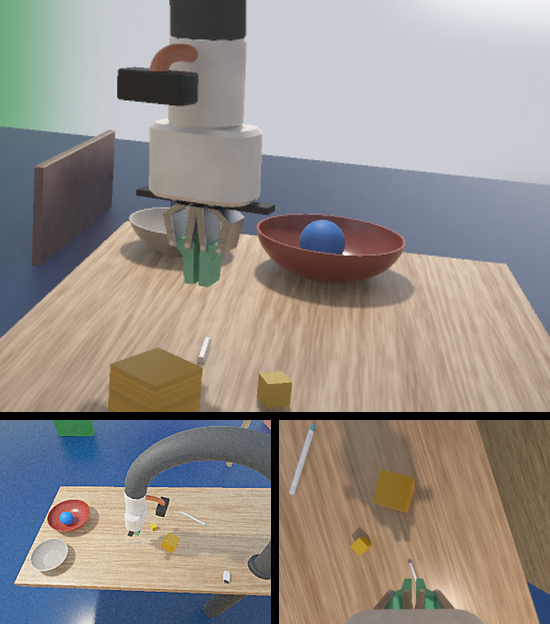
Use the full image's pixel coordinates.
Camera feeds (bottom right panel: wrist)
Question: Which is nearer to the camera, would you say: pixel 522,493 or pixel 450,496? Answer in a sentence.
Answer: Pixel 450,496 sits closer.

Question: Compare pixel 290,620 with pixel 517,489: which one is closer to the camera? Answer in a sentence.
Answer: The nearer one is pixel 290,620.

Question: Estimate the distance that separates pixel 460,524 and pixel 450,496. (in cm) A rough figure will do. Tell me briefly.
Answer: About 5 centimeters apart.

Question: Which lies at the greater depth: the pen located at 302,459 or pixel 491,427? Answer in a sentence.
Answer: It would be pixel 491,427.

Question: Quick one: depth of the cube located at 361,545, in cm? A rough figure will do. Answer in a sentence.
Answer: The camera is 22 centimeters from the cube located at 361,545.

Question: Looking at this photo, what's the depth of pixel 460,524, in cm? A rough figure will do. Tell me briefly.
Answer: Roughly 23 centimeters.

